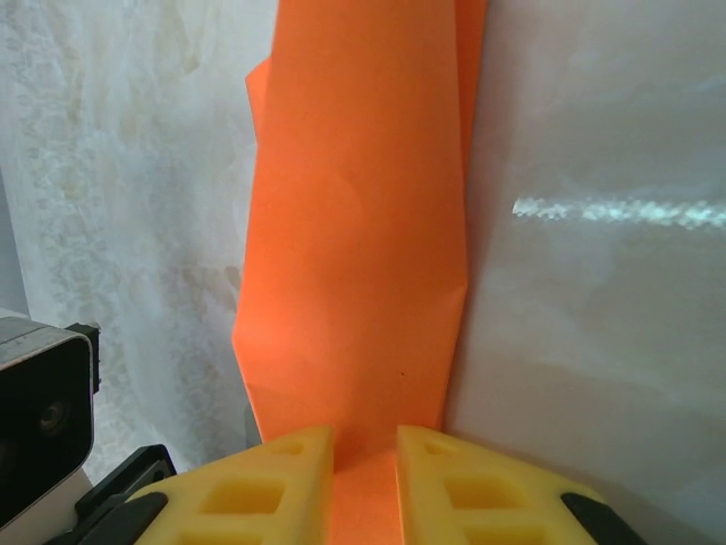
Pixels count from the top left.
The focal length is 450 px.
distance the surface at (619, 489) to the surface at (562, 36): 0.071 metres
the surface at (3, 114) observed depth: 0.402 metres
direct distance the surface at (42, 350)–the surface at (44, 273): 0.364 metres
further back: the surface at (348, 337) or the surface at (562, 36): The surface at (348, 337)
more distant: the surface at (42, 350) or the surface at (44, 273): The surface at (44, 273)
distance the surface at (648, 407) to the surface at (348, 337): 0.054 metres
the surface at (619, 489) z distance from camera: 0.070 metres
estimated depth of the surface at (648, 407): 0.066 metres
